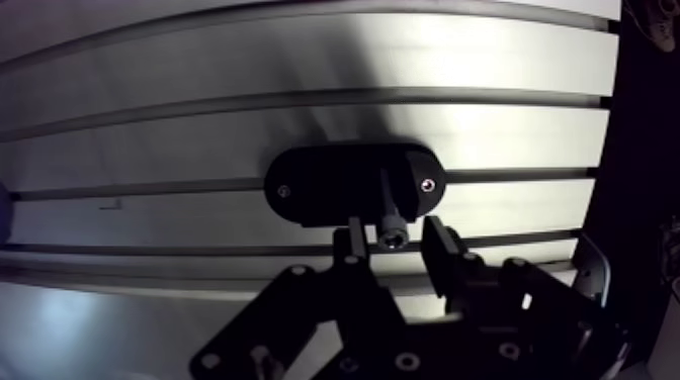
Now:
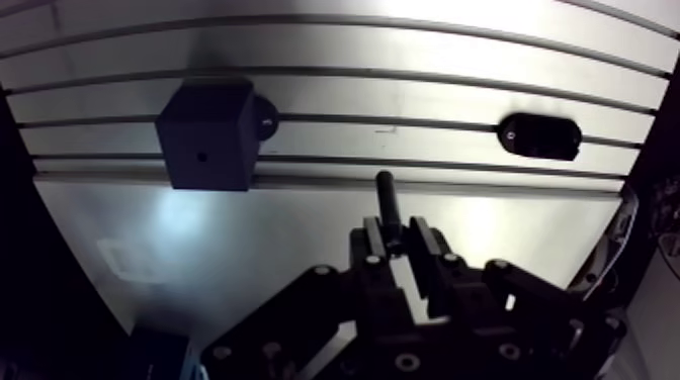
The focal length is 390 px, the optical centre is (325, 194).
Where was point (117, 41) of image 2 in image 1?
out of view
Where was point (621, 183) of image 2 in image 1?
[573, 242]
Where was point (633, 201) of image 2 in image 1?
[601, 269]
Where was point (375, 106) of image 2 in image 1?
[87, 173]
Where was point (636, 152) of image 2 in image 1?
[591, 183]
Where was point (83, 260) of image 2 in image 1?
out of view
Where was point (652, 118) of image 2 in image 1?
[605, 114]
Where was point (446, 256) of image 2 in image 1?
on the gripper
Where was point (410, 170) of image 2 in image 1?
[163, 262]
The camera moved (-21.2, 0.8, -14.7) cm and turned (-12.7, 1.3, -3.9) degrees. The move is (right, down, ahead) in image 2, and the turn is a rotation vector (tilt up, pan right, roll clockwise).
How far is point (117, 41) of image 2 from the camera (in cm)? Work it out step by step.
Same point in image 1: out of view, so can't triangulate
Estimated depth ≈ 31.7 cm
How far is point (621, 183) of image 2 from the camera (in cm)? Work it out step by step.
Same point in image 1: (573, 242)
Lens distortion: too large to triangulate
Estimated depth ≈ 40.3 cm
